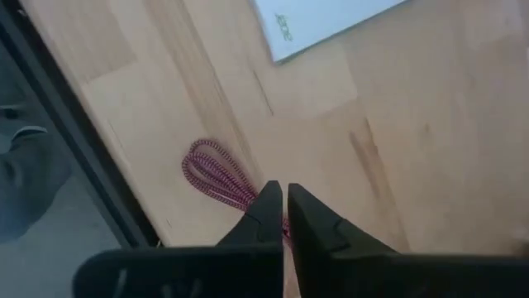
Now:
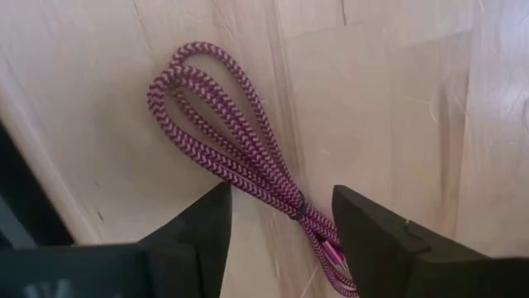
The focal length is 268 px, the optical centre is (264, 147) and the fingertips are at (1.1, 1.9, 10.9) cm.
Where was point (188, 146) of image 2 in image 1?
[201, 186]
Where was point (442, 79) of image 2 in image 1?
[349, 129]
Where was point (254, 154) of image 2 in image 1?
[235, 189]
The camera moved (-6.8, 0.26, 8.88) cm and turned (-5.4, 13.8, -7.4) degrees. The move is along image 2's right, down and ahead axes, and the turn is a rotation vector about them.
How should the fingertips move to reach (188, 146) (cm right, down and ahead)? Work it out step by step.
Same point in image 1: (201, 186)
Lens distortion: small
With the camera's turn undone = (201, 186) rotated by (5.4, -13.8, 7.4) degrees = (125, 149)
Parallax in x = 125 - 188 = -63 px
Pixels from centre = 125 - 264 = -139 px
Depth = (focal length * move right - pixels from centre * move ahead) / parallax = (268 * (-6.8) - (-139) * 8.88) / (-63) = (-1822.4 - (-1234.32)) / (-63) = -588.08 / (-63) = 9.3 cm
Right of the camera = (x - centre x) * depth / focal length = (188 - 264) * 9.3 / 268 = -2.6 cm
Down from the camera = (y - centre y) * depth / focal length = (146 - 147) * 9.3 / 268 = 0.0 cm
Offset = (right, down, depth) - fingertips = (-2.6, 0.0, 9.3) - (1.1, 1.9, 10.9) = (-3.7, -1.9, -1.6) cm
Would closing now pinch that exact spot? no
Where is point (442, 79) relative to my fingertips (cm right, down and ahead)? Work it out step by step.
Same point in image 1: (349, 129)
Lens distortion: small
With the camera's turn undone = (349, 129) rotated by (5.4, -13.8, 7.4) degrees = (285, 111)
Parallax in x = 285 - 442 = -157 px
Pixels from centre = 285 - 264 = 21 px
Depth = (focal length * move right - pixels from centre * move ahead) / parallax = (268 * (-6.8) - 21 * 8.88) / (-157) = (-1822.4 - 186.48) / (-157) = -2008.88 / (-157) = 12.8 cm
Right of the camera = (x - centre x) * depth / focal length = (442 - 264) * 12.8 / 268 = 8.5 cm
Down from the camera = (y - centre y) * depth / focal length = (79 - 147) * 12.8 / 268 = -3.2 cm
Offset = (right, down, depth) - fingertips = (8.5, -3.2, 12.8) - (1.1, 1.9, 10.9) = (7.4, -5.1, 1.9) cm
Would closing now pinch that exact spot? no
